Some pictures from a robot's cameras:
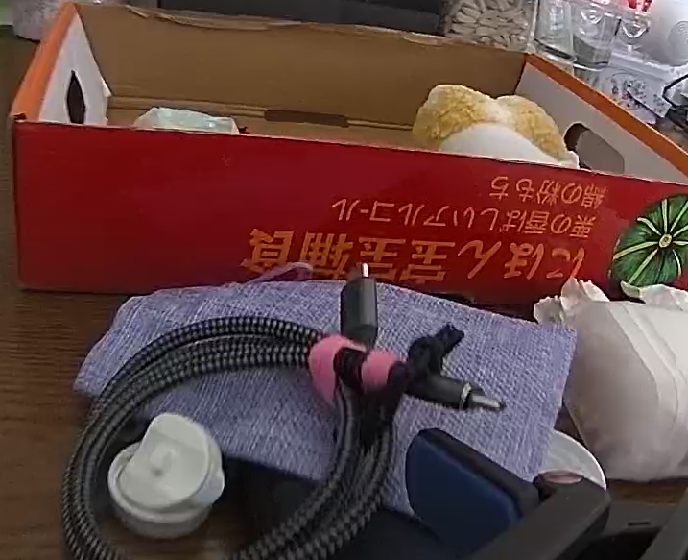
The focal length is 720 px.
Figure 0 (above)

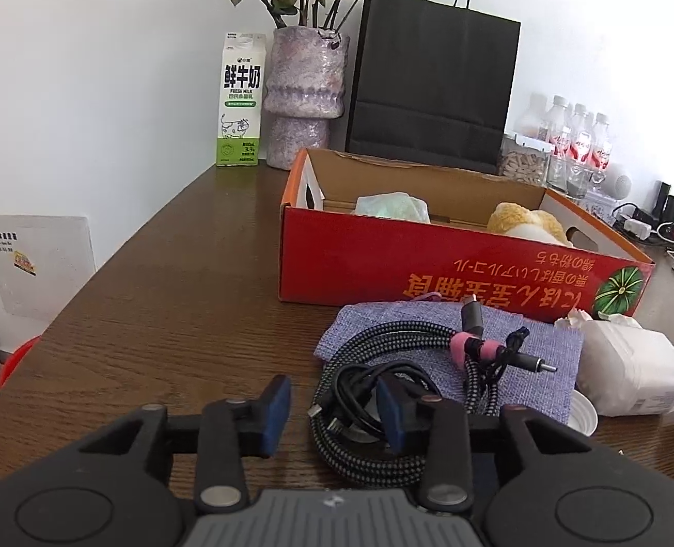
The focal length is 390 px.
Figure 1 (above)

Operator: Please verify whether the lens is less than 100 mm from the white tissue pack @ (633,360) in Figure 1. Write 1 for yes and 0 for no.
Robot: 0
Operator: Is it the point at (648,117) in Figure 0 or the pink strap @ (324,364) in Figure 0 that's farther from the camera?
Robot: The point at (648,117) in Figure 0
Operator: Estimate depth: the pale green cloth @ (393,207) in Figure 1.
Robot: 269 mm
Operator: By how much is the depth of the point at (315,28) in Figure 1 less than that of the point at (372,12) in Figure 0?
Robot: 123 mm
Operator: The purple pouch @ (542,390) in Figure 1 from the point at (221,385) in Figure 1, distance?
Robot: 165 mm
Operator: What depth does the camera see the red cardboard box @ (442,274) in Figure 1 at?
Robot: 259 mm
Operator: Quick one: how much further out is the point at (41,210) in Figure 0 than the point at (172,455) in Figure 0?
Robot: 58 mm
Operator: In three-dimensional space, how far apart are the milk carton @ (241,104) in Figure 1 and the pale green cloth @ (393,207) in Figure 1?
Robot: 432 mm
